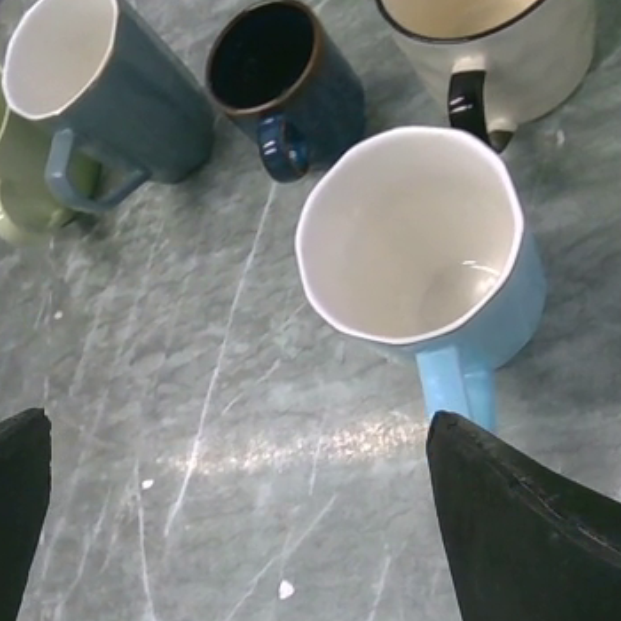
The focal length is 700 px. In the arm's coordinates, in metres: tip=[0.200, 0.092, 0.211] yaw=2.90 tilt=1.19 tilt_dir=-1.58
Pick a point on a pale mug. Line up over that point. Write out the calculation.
Pale mug: pixel (488, 7)
Spot straight below the gripper: (476, 479)
Error right in the image ≈ 0.028 m
Error up in the image ≈ 0.239 m
Image right, in the arm's axes = (cos(yaw), sin(yaw)) = (cos(2.90), sin(2.90)) = (-0.971, 0.239)
Image up, in the arm's axes = (-sin(yaw), cos(yaw)) = (-0.239, -0.971)
Move = error right * image right + error up * image up = 0.028 * (-0.971, 0.239) + 0.239 * (-0.239, -0.971) = (-0.084, -0.225) m
Target = tip + move = (0.200, 0.092) + (-0.084, -0.225) = (0.116, -0.133) m
Distance to move = sqrt((-0.084)^2 + (-0.225)^2) = 0.240 m
Lined up before moving (within 0.02 m)? 0.240 >= 0.02, so no
